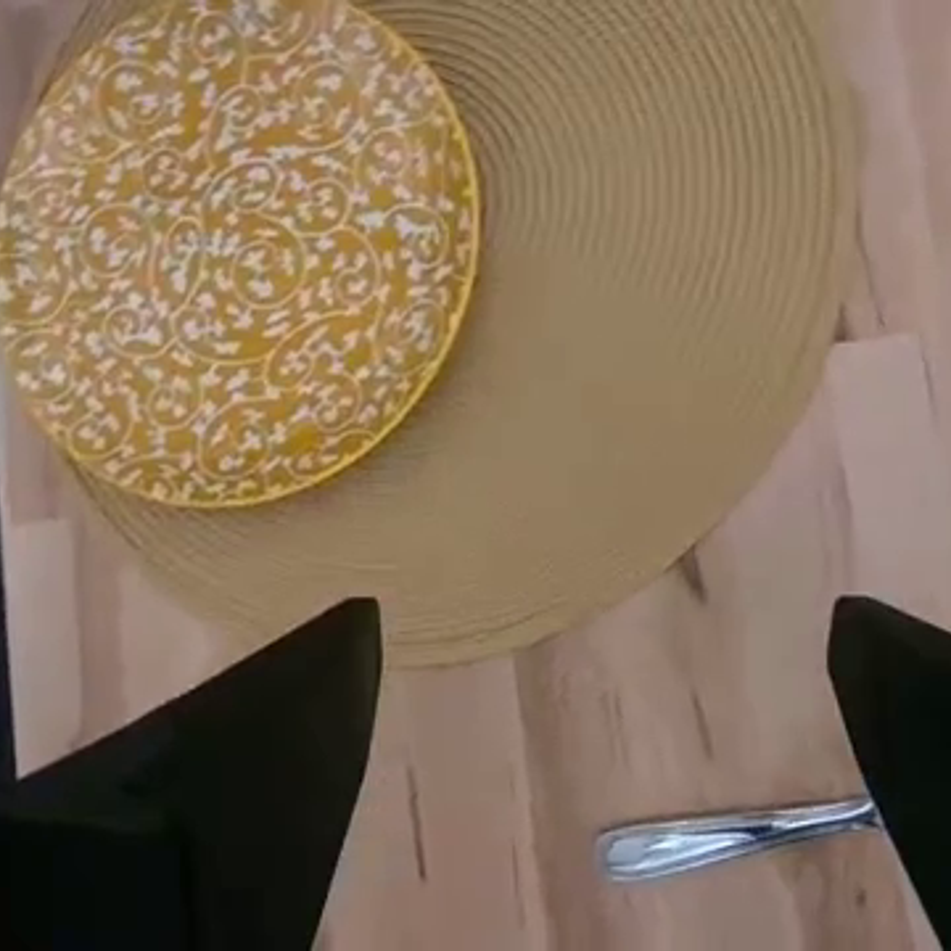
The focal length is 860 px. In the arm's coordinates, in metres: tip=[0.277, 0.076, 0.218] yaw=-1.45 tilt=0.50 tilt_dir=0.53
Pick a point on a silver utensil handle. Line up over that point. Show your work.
Silver utensil handle: at (733, 838)
Spot straight below the gripper: (676, 586)
Gap right in the image ≈ 0.020 m
Gap up in the image ≈ -0.093 m
Image right, in the arm's axes = (cos(yaw), sin(yaw)) = (cos(-1.45), sin(-1.45)) = (0.121, -0.993)
Image up, in the arm's axes = (-sin(yaw), cos(yaw)) = (0.993, 0.121)
Move = gap right × image right + gap up × image up = 0.020 × (0.121, -0.993) + (-0.093) × (0.993, 0.121) = (-0.090, -0.031) m
Goal = tip + move = (0.277, 0.076) + (-0.090, -0.031) = (0.187, 0.045) m
Distance to move = √((-0.090)² + (-0.031)²) = 0.095 m
Lined up before the move (within 0.02 m)? 0.095 ≥ 0.02, so no
